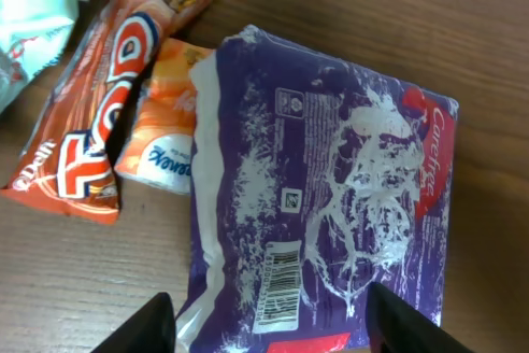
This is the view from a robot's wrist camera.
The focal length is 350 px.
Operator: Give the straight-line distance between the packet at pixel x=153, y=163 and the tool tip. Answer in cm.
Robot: 9.4 cm.
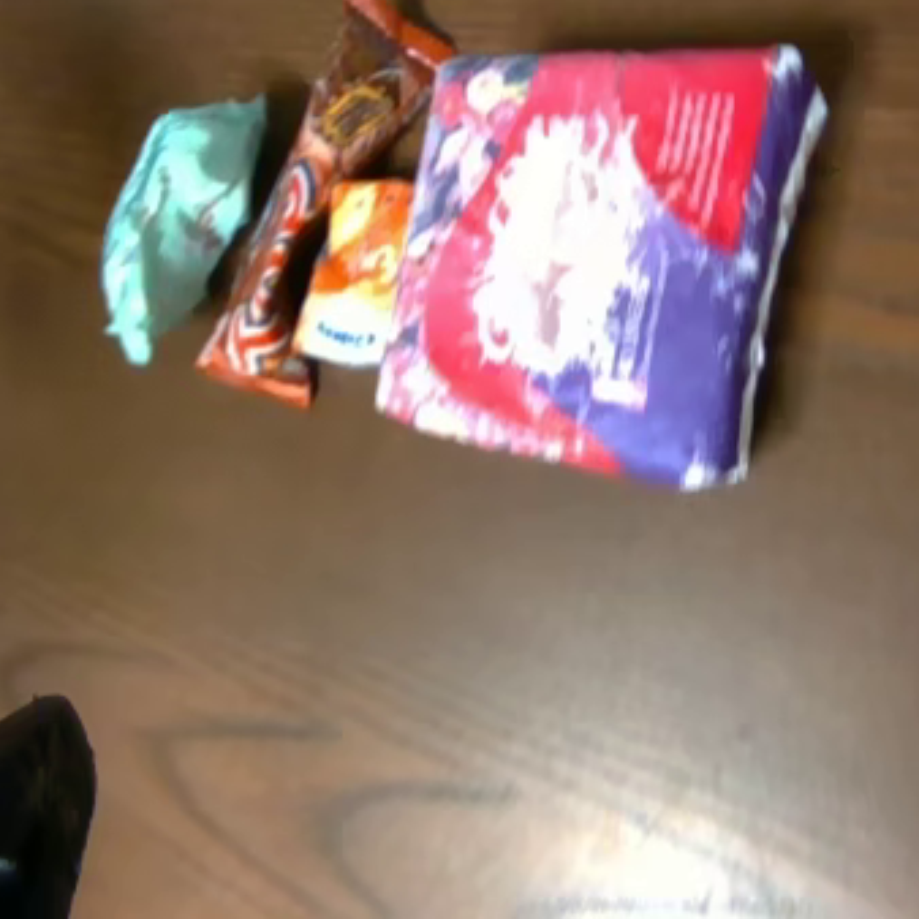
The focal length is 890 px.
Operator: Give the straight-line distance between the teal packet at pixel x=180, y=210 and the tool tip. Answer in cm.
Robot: 33.0 cm.
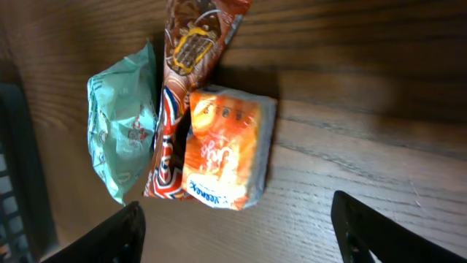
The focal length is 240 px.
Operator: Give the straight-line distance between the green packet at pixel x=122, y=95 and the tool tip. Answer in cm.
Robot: 10.3 cm.
